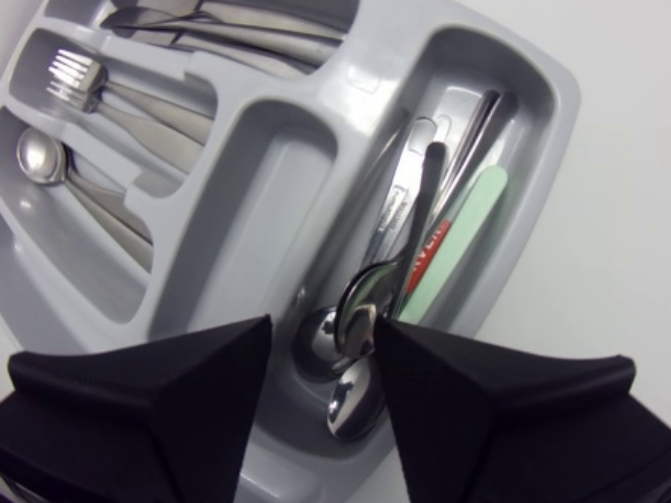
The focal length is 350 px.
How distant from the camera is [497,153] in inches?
5.37

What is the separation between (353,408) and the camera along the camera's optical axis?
0.134m

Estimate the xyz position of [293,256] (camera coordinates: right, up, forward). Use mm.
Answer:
(-15, -2, 122)

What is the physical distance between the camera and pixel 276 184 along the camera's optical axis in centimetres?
15.1

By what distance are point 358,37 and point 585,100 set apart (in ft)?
0.393

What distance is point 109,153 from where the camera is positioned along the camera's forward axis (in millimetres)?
161

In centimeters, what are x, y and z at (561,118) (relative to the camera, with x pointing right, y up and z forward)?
(8.8, 5.0, 10.5)

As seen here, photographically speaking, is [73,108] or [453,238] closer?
[453,238]

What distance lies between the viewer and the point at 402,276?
0.462 ft

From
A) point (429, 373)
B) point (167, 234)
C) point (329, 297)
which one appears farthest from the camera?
point (329, 297)

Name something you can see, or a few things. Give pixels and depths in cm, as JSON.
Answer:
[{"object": "knives", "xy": [220, 28], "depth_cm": 16.0}, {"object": "forks", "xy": [84, 82], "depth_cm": 18.2}, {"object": "drawer organizer", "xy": [268, 184], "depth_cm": 15.2}, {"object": "lone spoon", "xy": [41, 158], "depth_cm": 18.5}]

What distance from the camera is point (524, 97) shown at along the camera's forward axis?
122 millimetres

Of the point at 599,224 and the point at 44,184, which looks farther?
the point at 44,184

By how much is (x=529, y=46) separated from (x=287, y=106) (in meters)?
0.101

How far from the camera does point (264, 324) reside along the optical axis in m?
0.105

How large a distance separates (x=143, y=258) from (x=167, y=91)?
0.326 feet

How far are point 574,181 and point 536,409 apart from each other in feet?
0.454

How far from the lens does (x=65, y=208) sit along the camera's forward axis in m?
0.195
